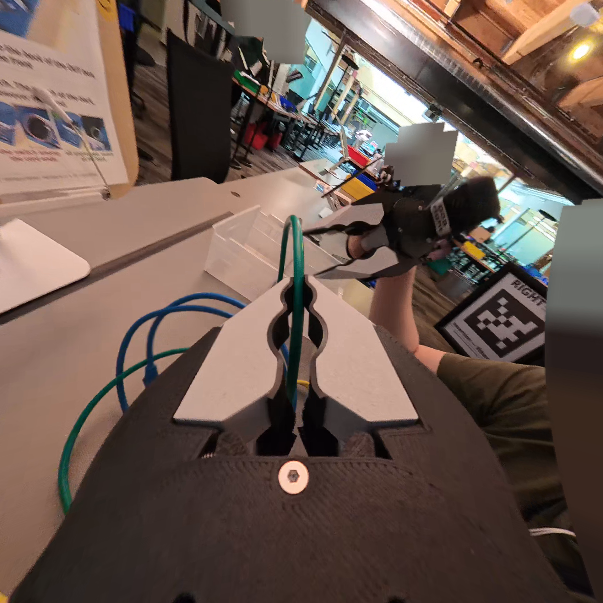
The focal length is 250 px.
The spot at pixel (154, 231) has a depth from the camera of 0.51 m.
The distance between the lens and the spot at pixel (462, 279) is 4.14 m.
The camera's distance to the spot at pixel (97, 47) comes out to 0.26 m.
The actual distance between the spot at pixel (430, 195) and the spot at pixel (525, 317) is close to 1.34 m.
Out of the spot at pixel (430, 195) and the spot at pixel (195, 370), the one further from the camera is the spot at pixel (430, 195).
